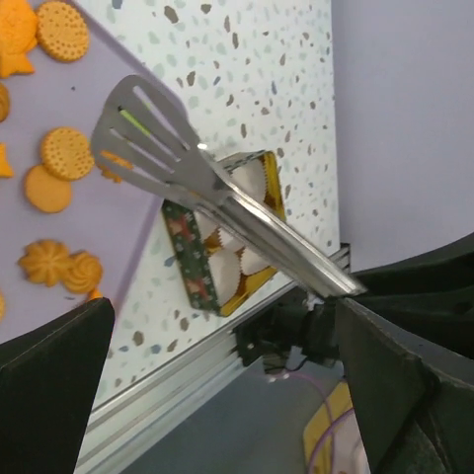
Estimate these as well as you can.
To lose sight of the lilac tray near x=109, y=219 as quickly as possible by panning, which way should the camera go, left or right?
right

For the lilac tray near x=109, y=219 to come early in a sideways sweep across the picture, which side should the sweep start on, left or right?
left

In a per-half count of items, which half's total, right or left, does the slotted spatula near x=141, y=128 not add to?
right

